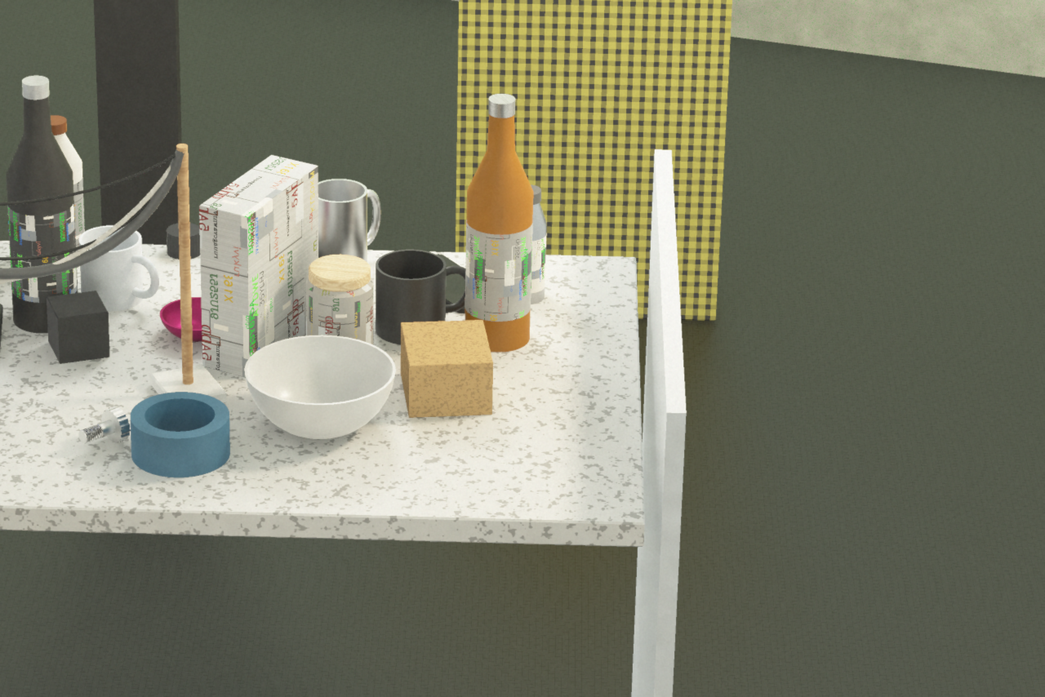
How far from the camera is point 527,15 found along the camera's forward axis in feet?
18.338

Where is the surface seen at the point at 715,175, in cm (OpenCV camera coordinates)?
(31.4, -28.2, 571.1)

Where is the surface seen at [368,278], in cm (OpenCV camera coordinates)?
(-17.4, -7.9, 397.8)

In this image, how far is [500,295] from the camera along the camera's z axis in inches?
158.22

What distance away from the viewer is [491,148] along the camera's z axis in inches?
156.07

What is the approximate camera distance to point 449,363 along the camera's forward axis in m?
3.881

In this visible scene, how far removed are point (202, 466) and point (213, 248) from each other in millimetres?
283

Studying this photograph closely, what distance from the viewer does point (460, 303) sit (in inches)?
161.51

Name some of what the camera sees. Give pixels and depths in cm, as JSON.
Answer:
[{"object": "bottle", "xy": [41, 219], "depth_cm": 400.3}, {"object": "box", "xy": [257, 260], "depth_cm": 393.3}]

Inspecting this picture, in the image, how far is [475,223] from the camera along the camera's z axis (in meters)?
3.990

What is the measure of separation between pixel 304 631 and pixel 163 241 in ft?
2.740

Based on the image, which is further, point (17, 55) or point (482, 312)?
point (17, 55)

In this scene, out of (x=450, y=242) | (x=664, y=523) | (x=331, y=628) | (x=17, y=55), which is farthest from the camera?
(x=17, y=55)

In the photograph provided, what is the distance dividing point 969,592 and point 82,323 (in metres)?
1.624

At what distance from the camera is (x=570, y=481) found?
378.5 cm

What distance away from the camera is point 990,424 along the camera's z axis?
217.79 inches

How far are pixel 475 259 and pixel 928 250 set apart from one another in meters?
2.224

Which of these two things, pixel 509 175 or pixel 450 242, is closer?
pixel 509 175
